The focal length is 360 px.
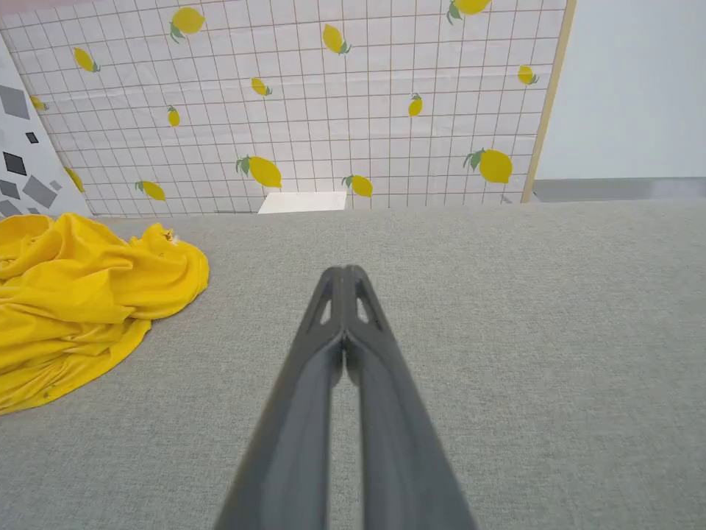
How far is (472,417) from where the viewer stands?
0.222 m

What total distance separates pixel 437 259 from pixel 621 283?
151mm

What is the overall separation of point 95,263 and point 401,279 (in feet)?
0.800

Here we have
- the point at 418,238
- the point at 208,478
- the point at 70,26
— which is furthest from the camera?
the point at 70,26

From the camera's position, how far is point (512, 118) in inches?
32.45

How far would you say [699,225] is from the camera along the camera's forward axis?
38.6 cm

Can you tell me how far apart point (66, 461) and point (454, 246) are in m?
0.346

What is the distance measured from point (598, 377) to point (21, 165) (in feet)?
4.420

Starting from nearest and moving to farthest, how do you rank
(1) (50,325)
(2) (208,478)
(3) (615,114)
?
(2) (208,478) → (1) (50,325) → (3) (615,114)

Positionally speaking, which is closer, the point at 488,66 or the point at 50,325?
the point at 50,325

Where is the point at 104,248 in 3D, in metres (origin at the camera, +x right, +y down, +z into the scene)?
(-0.185, -0.012, 0.254)

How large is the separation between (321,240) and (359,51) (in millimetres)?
566

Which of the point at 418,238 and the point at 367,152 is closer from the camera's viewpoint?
the point at 418,238

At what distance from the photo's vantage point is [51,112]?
0.838 meters

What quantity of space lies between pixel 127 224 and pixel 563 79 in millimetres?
1065

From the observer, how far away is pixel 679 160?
105.8cm

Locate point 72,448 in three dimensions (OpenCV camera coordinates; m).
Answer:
(-0.177, 0.117, 0.214)

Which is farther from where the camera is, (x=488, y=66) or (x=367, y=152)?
(x=367, y=152)

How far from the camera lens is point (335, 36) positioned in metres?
0.731

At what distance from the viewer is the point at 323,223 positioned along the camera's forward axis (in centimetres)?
41.6

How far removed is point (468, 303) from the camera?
295 mm

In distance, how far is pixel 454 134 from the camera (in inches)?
33.50

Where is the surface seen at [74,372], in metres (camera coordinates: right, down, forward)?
(-0.203, 0.079, 0.248)
